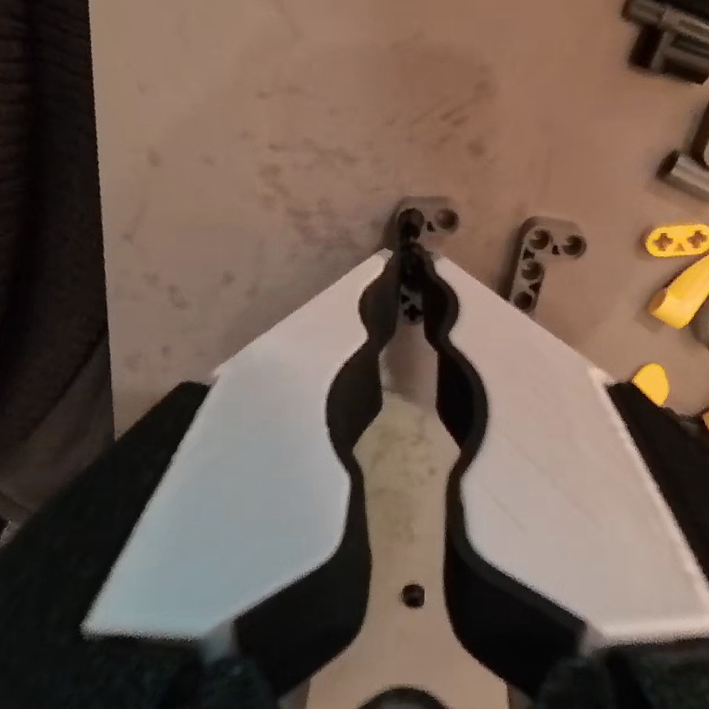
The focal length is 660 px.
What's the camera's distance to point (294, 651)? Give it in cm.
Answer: Close to 7.1 cm.
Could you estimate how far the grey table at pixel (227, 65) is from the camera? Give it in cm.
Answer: About 15.1 cm from the camera.
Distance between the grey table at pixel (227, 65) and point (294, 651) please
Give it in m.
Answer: They're about 0.127 m apart.
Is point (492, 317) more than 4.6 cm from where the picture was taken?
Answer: yes
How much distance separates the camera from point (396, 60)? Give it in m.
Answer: Point (396, 60) sits about 0.145 m away.
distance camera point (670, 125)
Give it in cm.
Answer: 14.3 cm or so.
